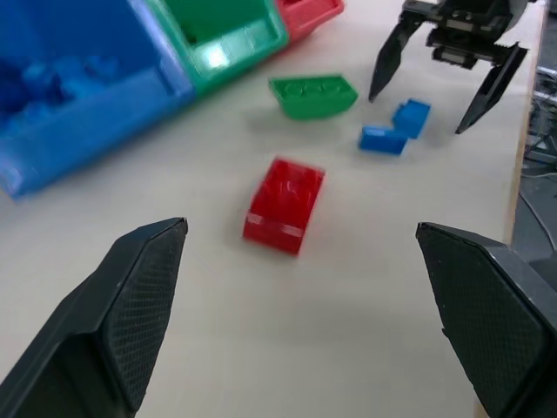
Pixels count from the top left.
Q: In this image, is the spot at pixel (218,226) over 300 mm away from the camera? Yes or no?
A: No
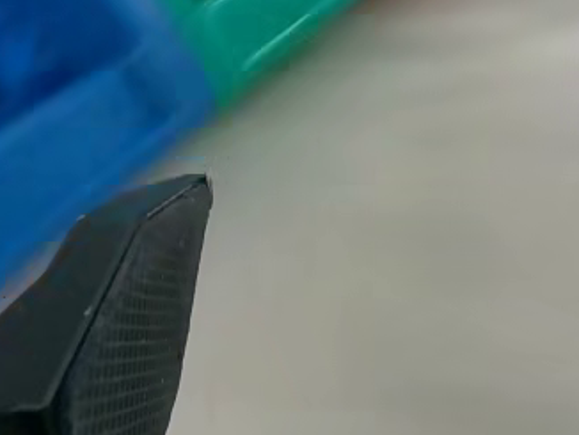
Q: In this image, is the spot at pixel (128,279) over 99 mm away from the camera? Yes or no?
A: No
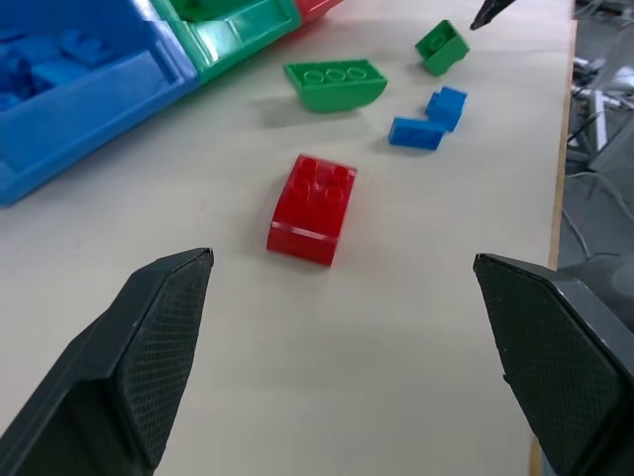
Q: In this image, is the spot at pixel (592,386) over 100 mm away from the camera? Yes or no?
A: No
